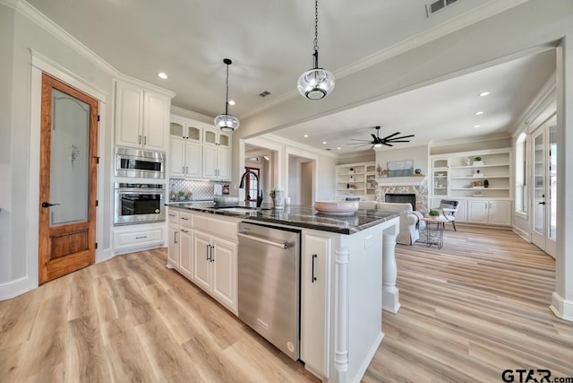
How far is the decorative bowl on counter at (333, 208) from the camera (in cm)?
172.2
